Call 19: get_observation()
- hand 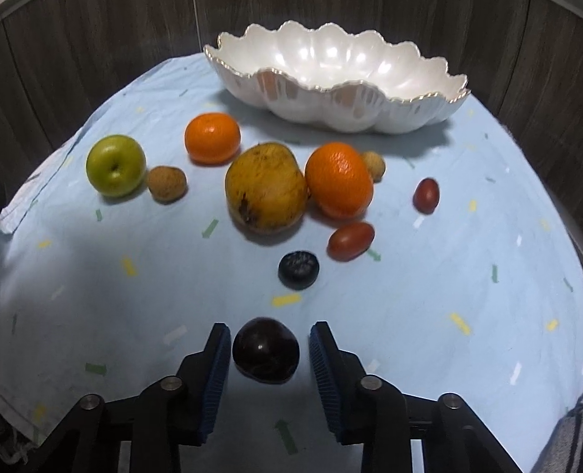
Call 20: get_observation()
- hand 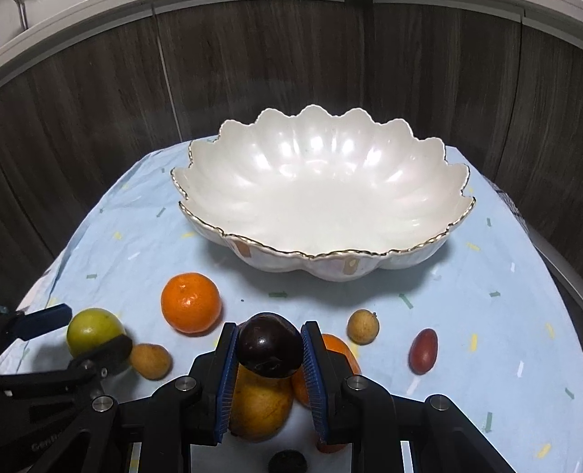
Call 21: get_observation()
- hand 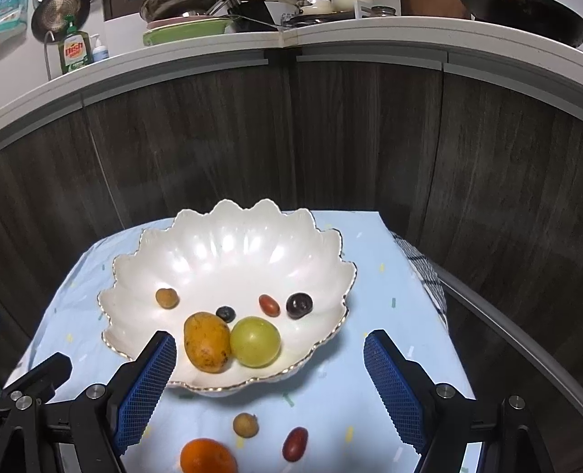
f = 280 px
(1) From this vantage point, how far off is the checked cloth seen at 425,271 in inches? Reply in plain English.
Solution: Somewhere near 14.1 inches.
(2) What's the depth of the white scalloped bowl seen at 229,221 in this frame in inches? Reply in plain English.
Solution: It's roughly 15.6 inches from the lens.
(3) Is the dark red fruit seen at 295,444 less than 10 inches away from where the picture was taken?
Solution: Yes.
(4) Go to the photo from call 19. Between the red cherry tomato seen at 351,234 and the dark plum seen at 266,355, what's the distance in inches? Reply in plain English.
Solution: Straight line: 3.2 inches.
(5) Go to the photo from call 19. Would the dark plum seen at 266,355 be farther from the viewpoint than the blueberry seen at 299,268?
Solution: No.
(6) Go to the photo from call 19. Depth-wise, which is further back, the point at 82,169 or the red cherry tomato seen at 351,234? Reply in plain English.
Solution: It's the point at 82,169.
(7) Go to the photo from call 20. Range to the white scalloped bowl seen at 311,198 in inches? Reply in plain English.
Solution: It's about 12.1 inches away.
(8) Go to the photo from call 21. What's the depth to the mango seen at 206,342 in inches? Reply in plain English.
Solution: It's 9.4 inches away.
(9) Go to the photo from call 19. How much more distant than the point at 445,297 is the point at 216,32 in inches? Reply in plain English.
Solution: 12.2 inches farther.
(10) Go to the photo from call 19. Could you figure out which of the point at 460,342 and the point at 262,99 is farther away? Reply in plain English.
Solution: That's the point at 262,99.
